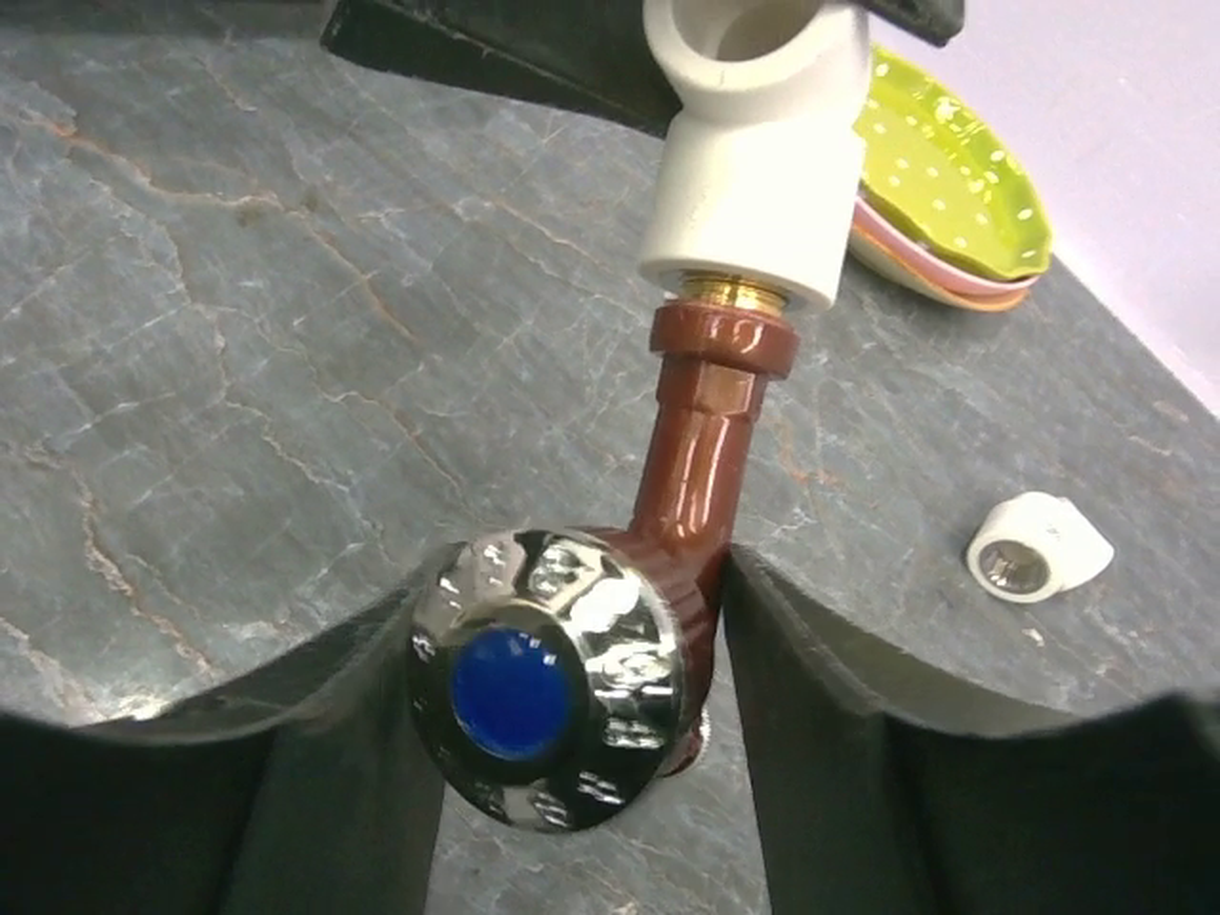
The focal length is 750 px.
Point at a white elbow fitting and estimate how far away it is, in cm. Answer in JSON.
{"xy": [769, 75], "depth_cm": 11.0}
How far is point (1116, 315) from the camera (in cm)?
56.5
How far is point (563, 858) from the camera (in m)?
0.203
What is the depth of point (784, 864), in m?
0.101
